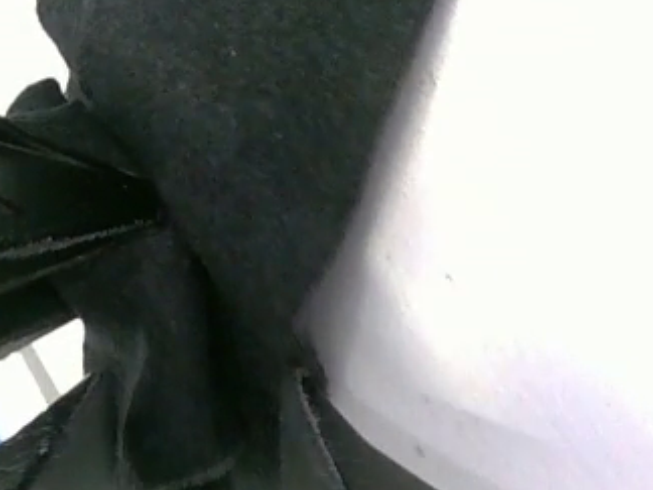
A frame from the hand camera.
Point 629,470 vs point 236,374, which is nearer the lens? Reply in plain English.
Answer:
Between point 629,470 and point 236,374, the lens is nearest to point 629,470.
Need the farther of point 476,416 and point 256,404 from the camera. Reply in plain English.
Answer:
As for point 476,416 and point 256,404, the farther away is point 256,404.
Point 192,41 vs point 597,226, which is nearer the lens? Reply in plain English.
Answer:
Comparing point 192,41 with point 597,226, the nearer to the camera is point 597,226.
